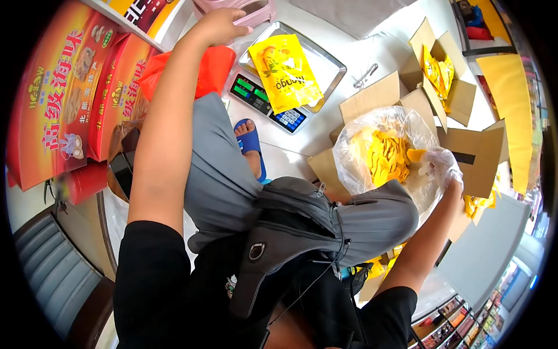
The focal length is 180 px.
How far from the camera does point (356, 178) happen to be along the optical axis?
0.580 m

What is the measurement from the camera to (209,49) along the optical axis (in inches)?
16.71

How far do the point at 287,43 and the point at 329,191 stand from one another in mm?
544

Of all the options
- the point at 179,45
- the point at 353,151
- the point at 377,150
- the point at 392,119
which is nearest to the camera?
the point at 179,45

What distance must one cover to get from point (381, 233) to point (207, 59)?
654 millimetres

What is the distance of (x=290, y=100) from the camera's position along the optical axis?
0.532m

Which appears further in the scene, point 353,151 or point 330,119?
point 330,119

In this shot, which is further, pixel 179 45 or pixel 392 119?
pixel 392 119

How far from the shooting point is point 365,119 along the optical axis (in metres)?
0.457

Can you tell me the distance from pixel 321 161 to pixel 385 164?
12.48 inches

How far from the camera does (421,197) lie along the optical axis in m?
0.540

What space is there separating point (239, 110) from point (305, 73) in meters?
0.280

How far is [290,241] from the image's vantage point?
0.190 meters

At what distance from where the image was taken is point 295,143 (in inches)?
28.18

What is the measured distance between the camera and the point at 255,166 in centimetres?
60.1

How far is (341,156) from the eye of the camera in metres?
0.566

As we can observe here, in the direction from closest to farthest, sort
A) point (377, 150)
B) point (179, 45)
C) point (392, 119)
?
point (179, 45)
point (392, 119)
point (377, 150)

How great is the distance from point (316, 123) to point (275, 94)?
0.793 ft

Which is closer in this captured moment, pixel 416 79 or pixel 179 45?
pixel 179 45

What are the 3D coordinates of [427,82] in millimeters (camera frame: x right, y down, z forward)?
(613, -369, 488)

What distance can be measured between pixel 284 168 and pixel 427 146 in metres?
0.564

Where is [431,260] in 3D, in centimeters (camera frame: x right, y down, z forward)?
(31.4, 18.6, 23.8)

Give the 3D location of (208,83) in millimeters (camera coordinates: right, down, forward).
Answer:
(-184, -226, 394)
